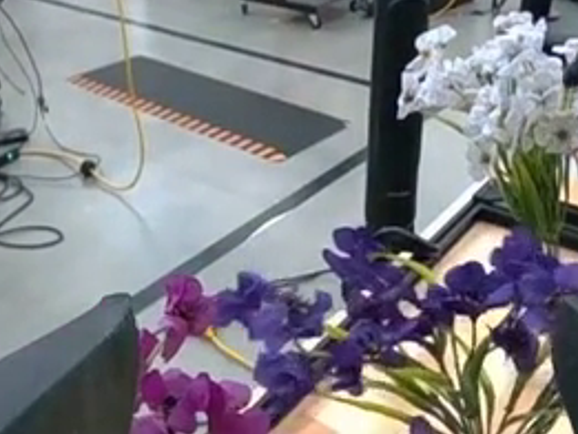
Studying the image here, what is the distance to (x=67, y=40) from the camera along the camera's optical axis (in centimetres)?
421.0

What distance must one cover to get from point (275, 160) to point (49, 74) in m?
1.59

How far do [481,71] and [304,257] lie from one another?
1.85 meters

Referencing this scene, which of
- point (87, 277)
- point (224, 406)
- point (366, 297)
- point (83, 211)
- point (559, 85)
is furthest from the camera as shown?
point (83, 211)

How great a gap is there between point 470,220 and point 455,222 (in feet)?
0.09

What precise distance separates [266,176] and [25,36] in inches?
90.75

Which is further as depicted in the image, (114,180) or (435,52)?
(114,180)

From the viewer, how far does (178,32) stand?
4305 mm

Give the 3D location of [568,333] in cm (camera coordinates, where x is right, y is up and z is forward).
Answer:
(4.0, -1.7, 10.3)

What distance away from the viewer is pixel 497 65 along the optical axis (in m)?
0.50

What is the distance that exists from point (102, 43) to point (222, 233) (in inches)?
85.97

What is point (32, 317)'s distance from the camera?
212.3cm

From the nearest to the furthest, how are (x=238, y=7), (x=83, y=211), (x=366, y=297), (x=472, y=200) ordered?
(x=366, y=297), (x=472, y=200), (x=83, y=211), (x=238, y=7)

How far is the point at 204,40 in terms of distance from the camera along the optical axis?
417.4cm

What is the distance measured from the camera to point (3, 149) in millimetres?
3035

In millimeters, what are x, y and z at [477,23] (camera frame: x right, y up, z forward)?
(1100, 1135, 4171)

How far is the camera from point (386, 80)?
172.5 centimetres

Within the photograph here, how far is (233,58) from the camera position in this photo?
12.825ft

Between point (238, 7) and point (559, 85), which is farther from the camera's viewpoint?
point (238, 7)

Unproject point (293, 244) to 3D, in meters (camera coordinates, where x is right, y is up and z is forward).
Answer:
(0.014, -0.091, 2.405)

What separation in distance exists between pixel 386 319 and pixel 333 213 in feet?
7.48

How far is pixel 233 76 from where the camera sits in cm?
369.1

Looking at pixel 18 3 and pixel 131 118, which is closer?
pixel 131 118
